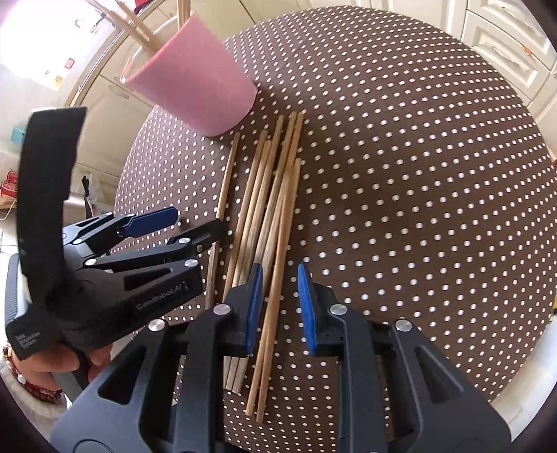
From where the picture was taken, the pink cup at 195,91 is about 14 centimetres away.
The camera sees the desk at 418,174 at a depth of 14 centimetres.
Measured from the camera, the spot at 351,86 is 17 centimetres away.
The distance separating the pink cup at 195,91 and the desk at 418,174 is roughly 19 centimetres.
Seen from the camera, the spot at 325,176 lies at a depth of 16 centimetres.
From where the picture was taken, the spot at 401,79 is about 15 centimetres away.
